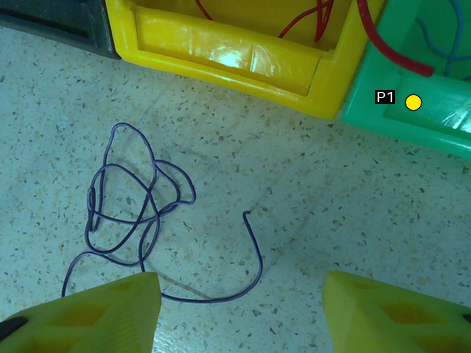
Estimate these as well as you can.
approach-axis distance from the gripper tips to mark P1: 47 mm
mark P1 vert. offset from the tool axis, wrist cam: 49 mm up
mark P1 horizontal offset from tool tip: 69 mm right
